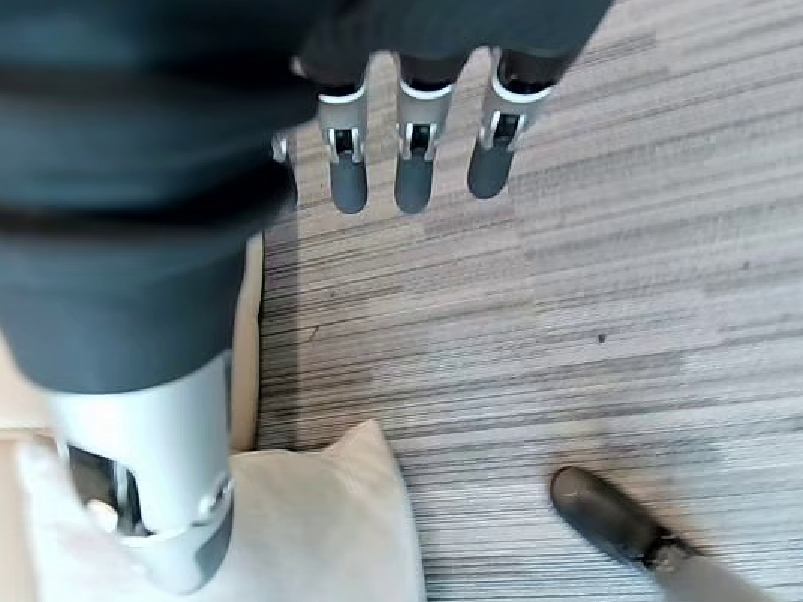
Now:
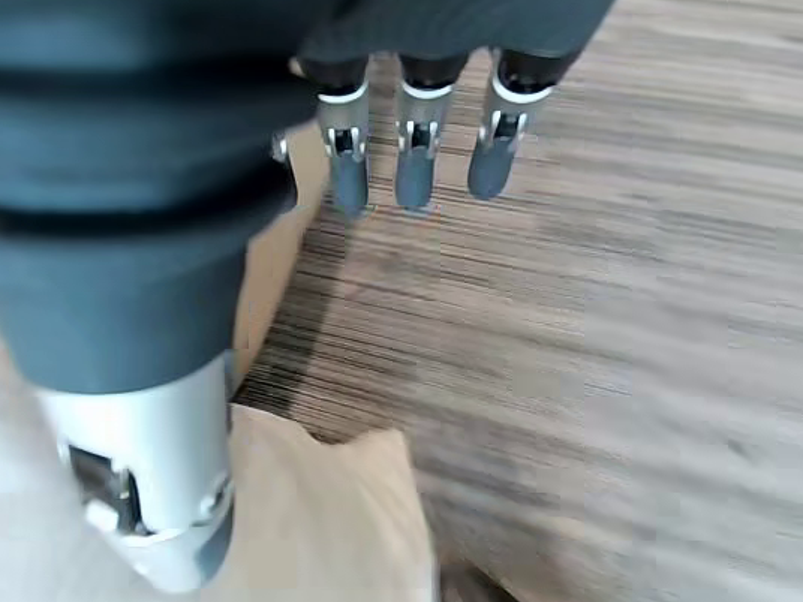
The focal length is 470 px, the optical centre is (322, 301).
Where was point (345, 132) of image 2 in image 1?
on the gripper
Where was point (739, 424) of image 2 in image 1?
[566, 335]
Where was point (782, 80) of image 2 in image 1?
hidden
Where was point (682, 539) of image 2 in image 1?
[548, 431]
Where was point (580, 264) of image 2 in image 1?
[432, 259]
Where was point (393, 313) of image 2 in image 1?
[317, 348]
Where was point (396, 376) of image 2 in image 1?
[334, 394]
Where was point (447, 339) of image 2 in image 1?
[359, 352]
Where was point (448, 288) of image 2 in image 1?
[349, 314]
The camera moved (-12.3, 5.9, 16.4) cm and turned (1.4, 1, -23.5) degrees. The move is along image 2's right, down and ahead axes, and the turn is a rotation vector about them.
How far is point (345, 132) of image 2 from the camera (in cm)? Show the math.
Same point in image 1: it moves with the camera, so can't triangulate
Depth ~ 14.4 cm
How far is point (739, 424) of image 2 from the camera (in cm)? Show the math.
Same point in image 1: (566, 335)
Lens distortion: small
With the camera's turn undone = (566, 335) rotated by (-1.4, -1, 23.5) degrees = (521, 438)
Parallax in x = 521 - 739 = -218 px
Pixels from centre = 521 - 322 = 199 px
Depth = (focal length * move right - pixels from centre * move ahead) / parallax = (470 * (-12.3) - 199 * 16.4) / (-218) = (-5781 - 3263.6) / (-218) = -9044.6 / (-218) = 41.5 cm
